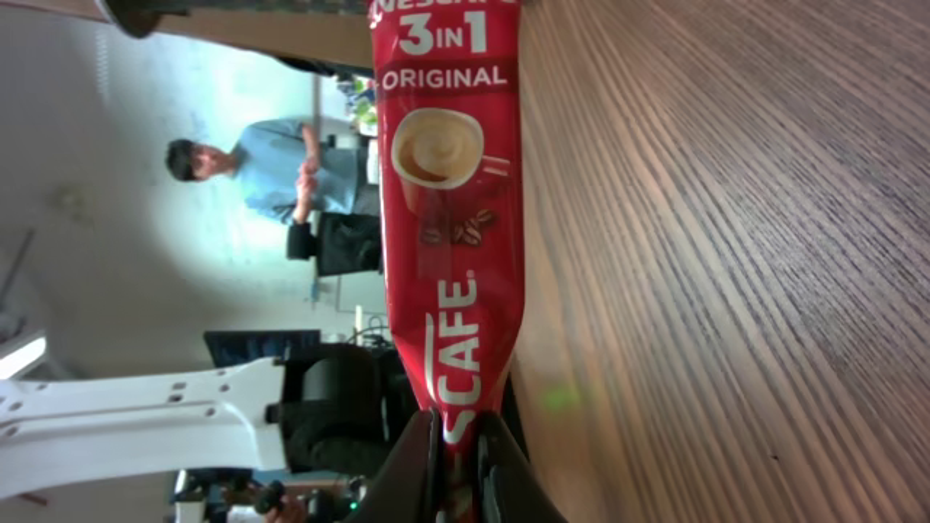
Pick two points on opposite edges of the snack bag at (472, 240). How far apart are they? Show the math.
Real span ≈ 2.6 cm
Endpoints: (383, 242), (521, 240)
Span in the image = √((521 − 383)² + (242 − 240)²) = 138 px
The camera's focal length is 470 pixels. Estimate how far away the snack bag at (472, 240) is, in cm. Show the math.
Distance from the camera = focal length × real span / span in the image = 470 × 2.6 / 138 = 8.9 cm
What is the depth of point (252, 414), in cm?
29.3
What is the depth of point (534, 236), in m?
0.339
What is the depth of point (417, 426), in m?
0.083
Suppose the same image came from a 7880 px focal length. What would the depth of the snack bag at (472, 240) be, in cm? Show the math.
Distance from the camera = focal length × real span / span in the image = 7880 × 2.6 / 138 = 148.5 cm
